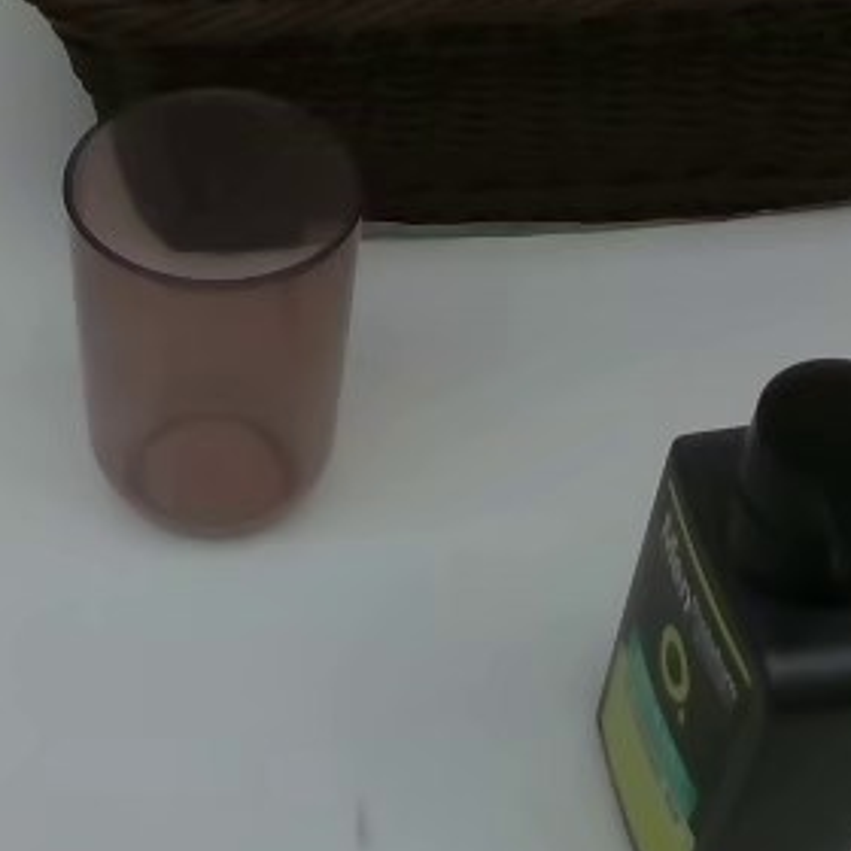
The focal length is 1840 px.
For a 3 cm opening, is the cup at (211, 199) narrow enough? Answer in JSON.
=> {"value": false}
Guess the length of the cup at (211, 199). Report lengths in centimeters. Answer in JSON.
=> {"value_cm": 10.9}
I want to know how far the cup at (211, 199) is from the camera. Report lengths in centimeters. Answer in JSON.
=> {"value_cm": 43.8}
